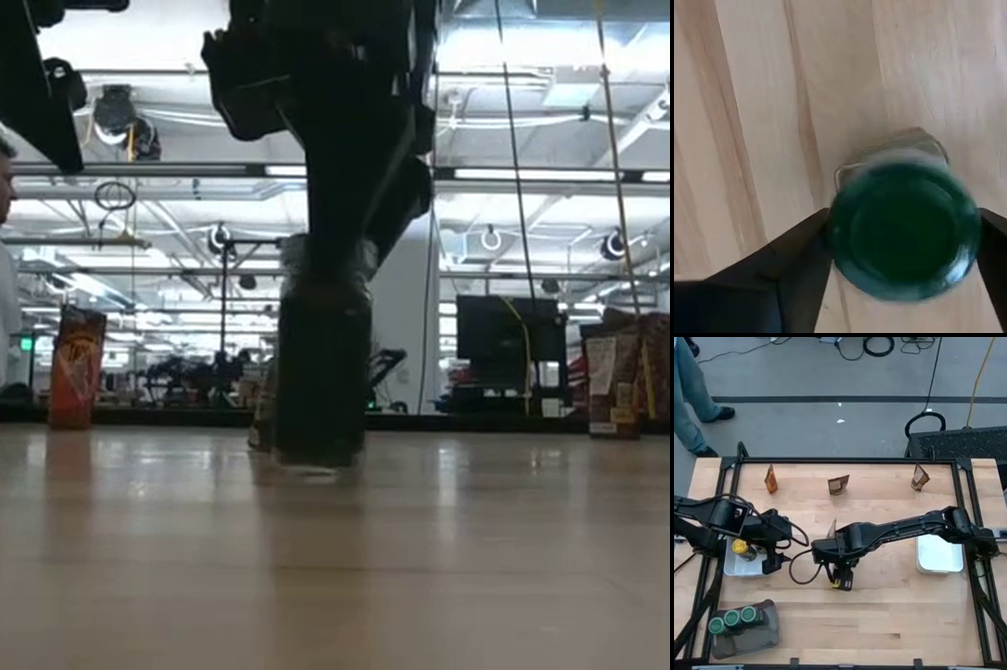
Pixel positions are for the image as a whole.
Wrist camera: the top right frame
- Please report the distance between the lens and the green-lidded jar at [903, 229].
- about 88 mm
